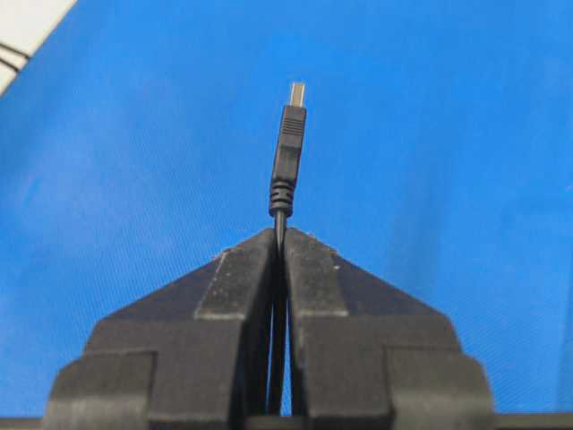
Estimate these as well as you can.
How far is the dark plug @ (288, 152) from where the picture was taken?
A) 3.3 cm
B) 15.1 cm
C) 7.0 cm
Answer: B
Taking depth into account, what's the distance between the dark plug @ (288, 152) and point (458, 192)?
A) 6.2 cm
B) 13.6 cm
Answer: B
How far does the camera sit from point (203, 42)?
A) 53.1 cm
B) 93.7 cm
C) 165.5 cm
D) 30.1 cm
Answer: D
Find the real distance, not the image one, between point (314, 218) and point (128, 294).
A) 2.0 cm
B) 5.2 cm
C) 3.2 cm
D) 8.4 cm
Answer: D
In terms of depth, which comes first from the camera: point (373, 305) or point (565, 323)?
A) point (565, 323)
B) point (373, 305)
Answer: B
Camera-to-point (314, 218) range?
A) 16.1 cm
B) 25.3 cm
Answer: B
